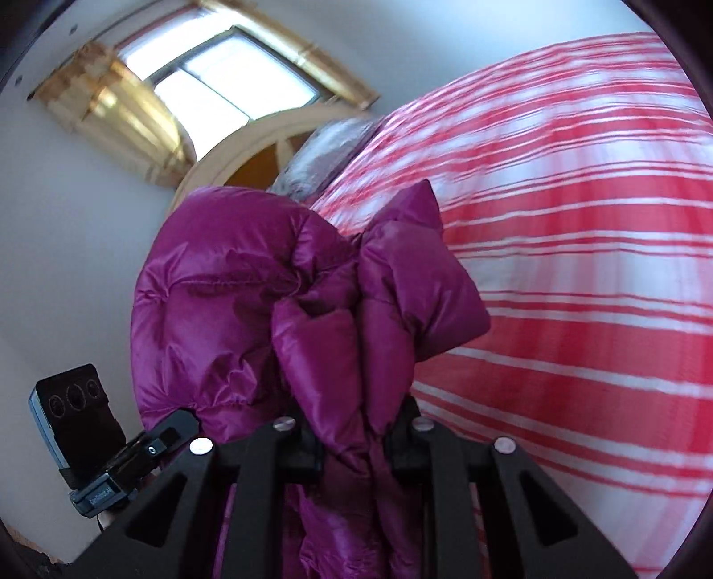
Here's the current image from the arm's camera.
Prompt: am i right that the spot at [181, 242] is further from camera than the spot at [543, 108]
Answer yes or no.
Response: No.

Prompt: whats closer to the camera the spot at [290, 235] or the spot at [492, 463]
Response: I'd say the spot at [492, 463].

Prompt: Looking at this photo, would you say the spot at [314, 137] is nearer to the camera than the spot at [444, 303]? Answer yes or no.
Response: No.

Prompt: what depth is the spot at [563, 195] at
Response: I'd say 17cm.

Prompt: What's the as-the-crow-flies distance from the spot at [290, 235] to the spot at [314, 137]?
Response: It's about 113cm.

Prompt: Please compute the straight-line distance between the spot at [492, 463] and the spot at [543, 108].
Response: Close to 46cm.

